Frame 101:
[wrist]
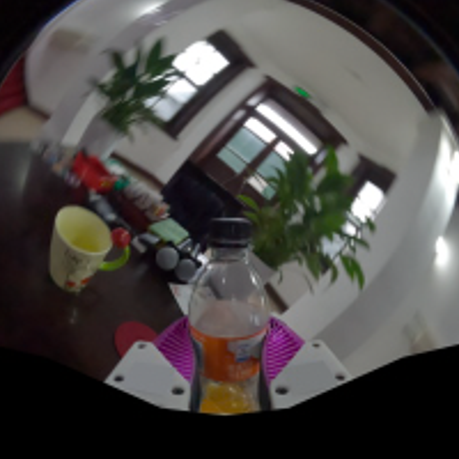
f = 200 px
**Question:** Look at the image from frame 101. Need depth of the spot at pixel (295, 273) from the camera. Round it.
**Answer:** 9 feet

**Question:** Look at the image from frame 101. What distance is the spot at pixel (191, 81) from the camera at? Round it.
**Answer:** 8 feet

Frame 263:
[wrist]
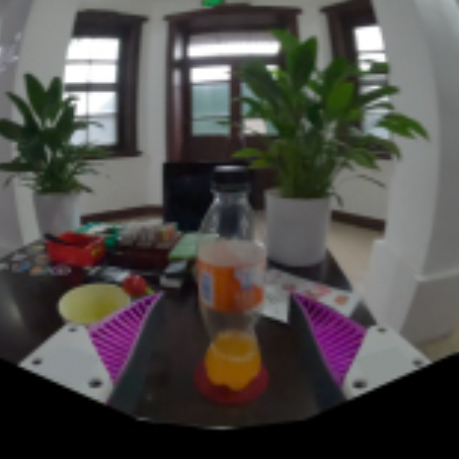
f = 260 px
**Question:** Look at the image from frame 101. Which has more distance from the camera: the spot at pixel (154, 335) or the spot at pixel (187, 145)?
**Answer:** the spot at pixel (187, 145)

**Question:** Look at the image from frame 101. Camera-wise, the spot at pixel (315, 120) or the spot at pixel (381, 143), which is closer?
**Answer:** the spot at pixel (381, 143)

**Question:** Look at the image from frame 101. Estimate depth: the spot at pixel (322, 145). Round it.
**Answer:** 10 feet

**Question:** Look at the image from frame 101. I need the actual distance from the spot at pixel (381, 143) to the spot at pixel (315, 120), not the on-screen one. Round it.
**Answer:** 4 feet

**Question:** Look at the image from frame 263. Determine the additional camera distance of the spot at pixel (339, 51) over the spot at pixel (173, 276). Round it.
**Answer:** 6 feet

